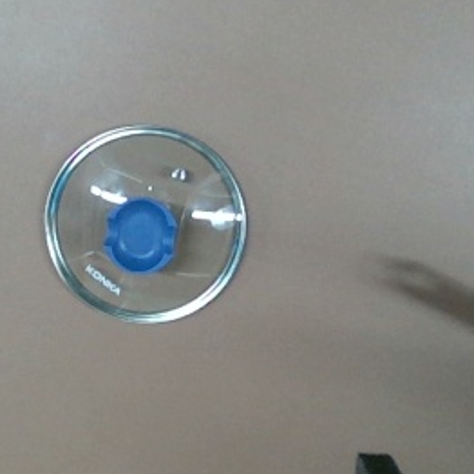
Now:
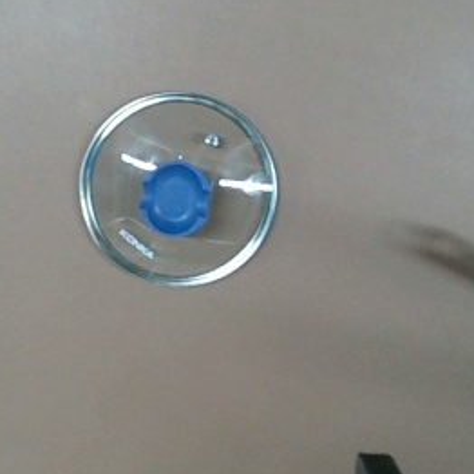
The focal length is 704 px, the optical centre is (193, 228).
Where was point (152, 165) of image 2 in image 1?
[121, 197]
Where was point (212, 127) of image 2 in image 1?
[180, 160]
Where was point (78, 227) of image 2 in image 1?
[45, 261]
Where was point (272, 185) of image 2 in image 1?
[241, 218]
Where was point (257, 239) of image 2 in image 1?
[228, 272]
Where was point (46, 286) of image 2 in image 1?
[12, 323]
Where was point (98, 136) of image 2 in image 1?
[64, 170]
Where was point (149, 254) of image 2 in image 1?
[116, 290]
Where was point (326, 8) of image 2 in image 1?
[294, 39]
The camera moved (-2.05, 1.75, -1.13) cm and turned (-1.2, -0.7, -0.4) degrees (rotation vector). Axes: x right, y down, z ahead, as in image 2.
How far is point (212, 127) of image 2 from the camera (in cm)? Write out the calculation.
Match in image 1: (180, 160)
Lens distortion: small
Corrected for the turn = (180, 160) rotated by (1.2, 0.7, 0.4) degrees = (189, 145)
Parallax in x = 189 − 212 = -23 px
Pixels from centre = 189 − 193 = -4 px
Depth = (focal length × move right − pixels from centre × move ahead) ÷ parallax = (704 × (-2.05) − (-4) × (-1.13)) ÷ (-23) = (-1443.2 − 4.52) ÷ (-23) = -1447.72 ÷ (-23) = 62.9 cm
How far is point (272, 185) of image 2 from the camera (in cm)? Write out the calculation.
Match in image 1: (241, 218)
Lens distortion: small
Corrected for the turn = (241, 218) rotated by (1.2, 0.7, 0.4) degrees = (250, 204)
Parallax in x = 250 − 272 = -22 px
Pixels from centre = 250 − 193 = 57 px
Depth = (focal length × move right − pixels from centre × move ahead) ÷ parallax = (704 × (-2.05) − 57 × (-1.13)) ÷ (-22) = (-1443.2 − (-64.41)) ÷ (-22) = -1378.79 ÷ (-22) = 62.7 cm
